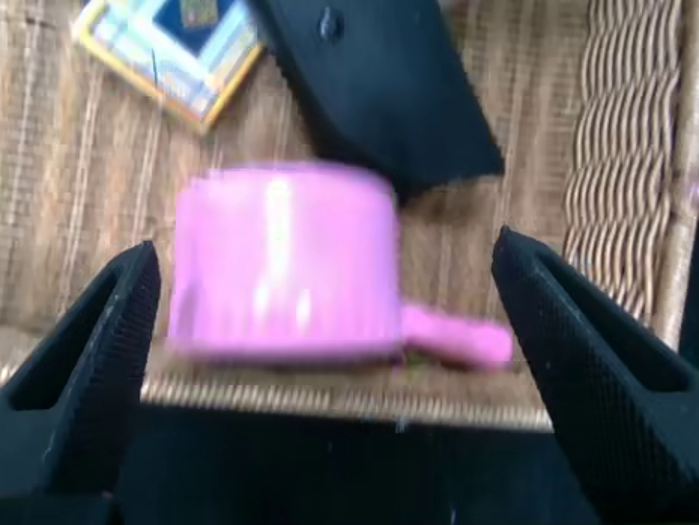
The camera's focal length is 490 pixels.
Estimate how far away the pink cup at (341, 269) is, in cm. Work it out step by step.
True size ≈ 6.1 cm
Endpoints: (339, 362), (345, 166)
Size in the image = √((345 - 339)² + (362 - 166)²) = 196 px
Depth = focal length · true size / size in the image = 490 · 6.1 / 196 = 15.2 cm
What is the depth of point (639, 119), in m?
0.213
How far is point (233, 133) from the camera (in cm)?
22.6
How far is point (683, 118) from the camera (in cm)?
19.4
